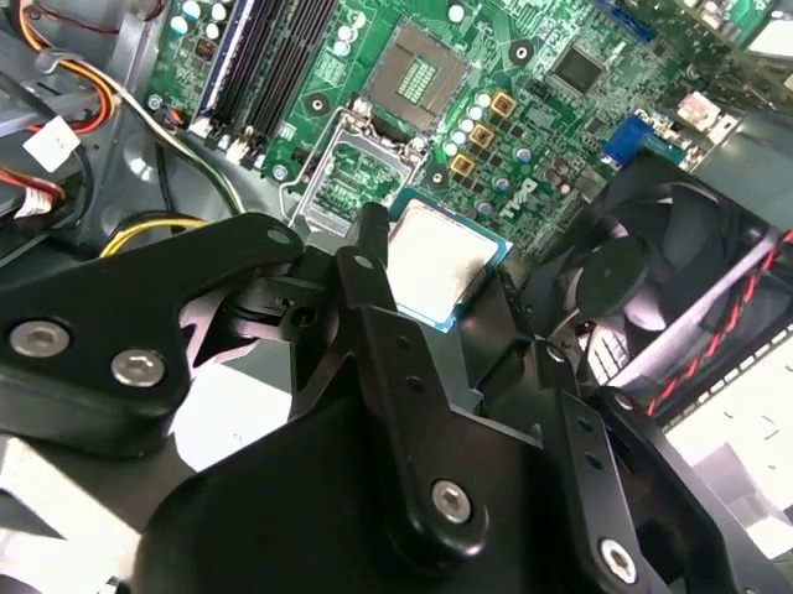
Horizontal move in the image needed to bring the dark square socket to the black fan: right.
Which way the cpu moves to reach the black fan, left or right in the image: right.
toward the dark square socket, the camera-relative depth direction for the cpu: farther
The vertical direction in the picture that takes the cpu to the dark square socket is up.
